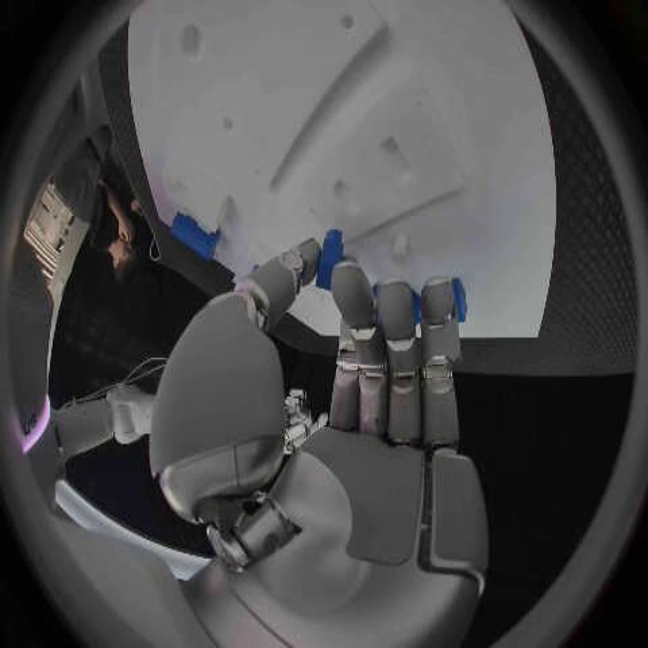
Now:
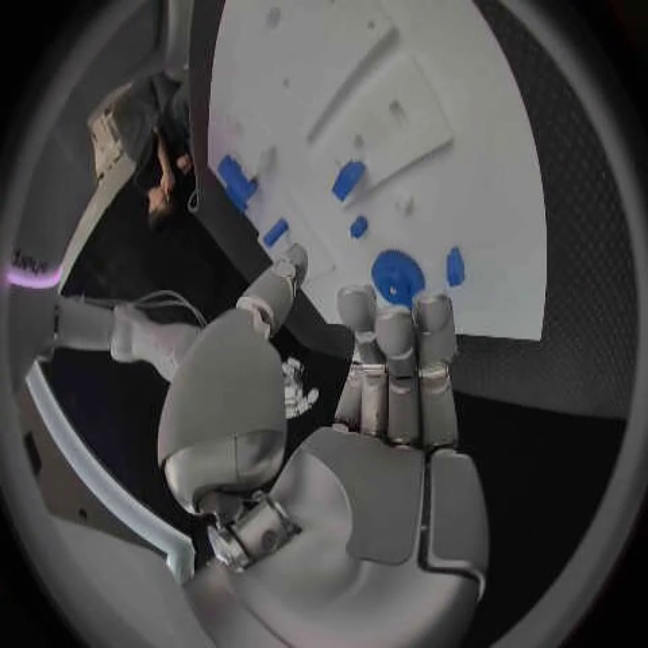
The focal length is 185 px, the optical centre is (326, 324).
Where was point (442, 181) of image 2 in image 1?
[444, 220]
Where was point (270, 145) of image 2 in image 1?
[225, 195]
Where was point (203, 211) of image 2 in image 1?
[167, 259]
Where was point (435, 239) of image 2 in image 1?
[434, 271]
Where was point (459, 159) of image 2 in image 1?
[467, 197]
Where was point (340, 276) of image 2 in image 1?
[331, 303]
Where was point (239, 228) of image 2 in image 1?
[210, 270]
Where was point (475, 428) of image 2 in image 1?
[482, 405]
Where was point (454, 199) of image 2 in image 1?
[457, 235]
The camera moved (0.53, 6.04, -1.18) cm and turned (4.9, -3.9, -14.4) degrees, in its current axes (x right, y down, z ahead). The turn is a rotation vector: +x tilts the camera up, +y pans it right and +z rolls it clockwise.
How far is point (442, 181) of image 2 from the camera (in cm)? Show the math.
Match in image 1: (444, 220)
Lens distortion: too large to triangulate
Estimated depth ≈ 10.4 cm
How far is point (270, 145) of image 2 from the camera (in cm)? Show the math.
Match in image 1: (225, 195)
Lens distortion: too large to triangulate
Estimated depth ≈ 16.3 cm
